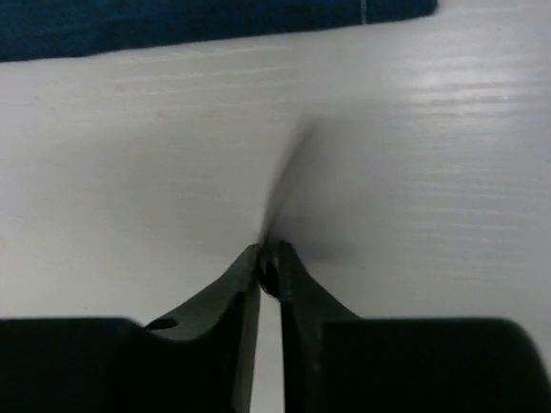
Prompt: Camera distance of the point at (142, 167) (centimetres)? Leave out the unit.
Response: 14.2

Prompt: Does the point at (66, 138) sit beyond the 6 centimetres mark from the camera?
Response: yes

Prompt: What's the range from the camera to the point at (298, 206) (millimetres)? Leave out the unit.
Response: 139

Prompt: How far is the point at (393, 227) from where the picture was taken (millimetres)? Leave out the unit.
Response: 137

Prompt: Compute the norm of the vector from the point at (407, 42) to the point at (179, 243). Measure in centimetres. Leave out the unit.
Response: 11.5

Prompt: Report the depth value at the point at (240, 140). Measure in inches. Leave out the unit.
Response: 5.0

